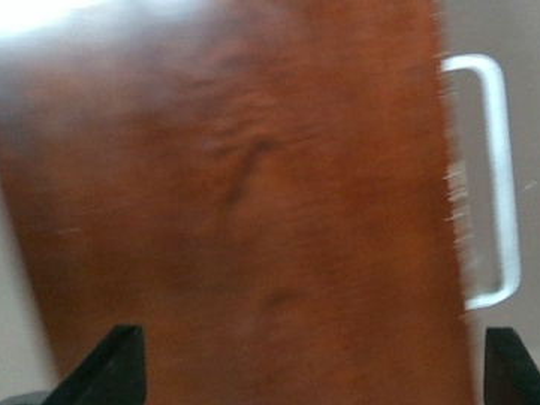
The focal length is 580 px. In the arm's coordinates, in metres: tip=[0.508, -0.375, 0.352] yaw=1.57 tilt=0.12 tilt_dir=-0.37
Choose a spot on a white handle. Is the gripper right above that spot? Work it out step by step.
White handle: pixel (506, 247)
Going straight down, the gripper lands at: (343, 196)
Gap right in the picture ≈ 0.137 m
Gap up in the picture ≈ -0.117 m
Picture right, in the arm's axes = (cos(yaw), sin(yaw)) = (cos(1.57), sin(1.57)) = (0.001, 1.000)
Picture up, in the arm's axes = (-sin(yaw), cos(yaw)) = (-1.000, 0.001)
Move = gap right × picture right + gap up × picture up = 0.137 × (0.001, 1.000) + (-0.117) × (-1.000, 0.001) = (0.117, 0.137) m
New position = tip + move = (0.508, -0.375) + (0.117, 0.137) = (0.625, -0.238) m
Length of the move = √(0.117² + 0.137²) = 0.180 m
Lined up (within 0.02 m)? 0.180 ≥ 0.02, so no
